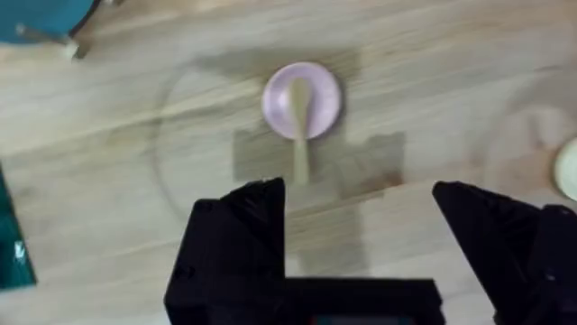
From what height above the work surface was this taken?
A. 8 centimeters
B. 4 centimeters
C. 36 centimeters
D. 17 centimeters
C
